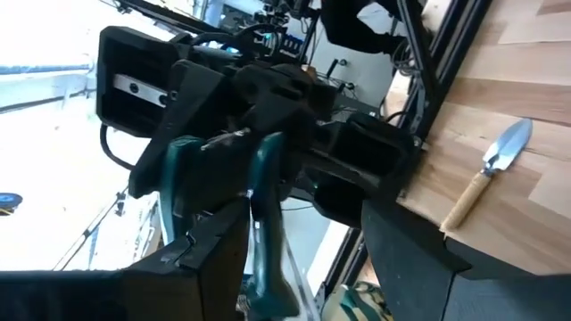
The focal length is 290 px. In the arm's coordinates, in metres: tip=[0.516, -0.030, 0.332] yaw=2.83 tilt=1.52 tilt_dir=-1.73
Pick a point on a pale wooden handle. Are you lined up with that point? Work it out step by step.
Pale wooden handle: pixel (480, 179)
Going straight down, the gripper lands at: (314, 213)
Offset right in the image ≈ -0.044 m, after correcting for the viewing angle (in raw pixels, the point is right of the landing spot)
Offset up in the image ≈ 0.235 m
Image right, in the arm's axes = (cos(yaw), sin(yaw)) = (cos(2.83), sin(2.83)) = (-0.952, 0.307)
Image up, in the arm's axes = (-sin(yaw), cos(yaw)) = (-0.307, -0.952)
Move = offset right · image right + offset up · image up = -0.044 · (-0.952, 0.307) + 0.235 · (-0.307, -0.952) = (-0.030, -0.237) m
Goal = tip + move = (0.516, -0.030) + (-0.030, -0.237) = (0.486, -0.267) m
Distance to move = √((-0.030)² + (-0.237)²) = 0.239 m
Lined up (within 0.02 m)? 0.239 ≥ 0.02, so no
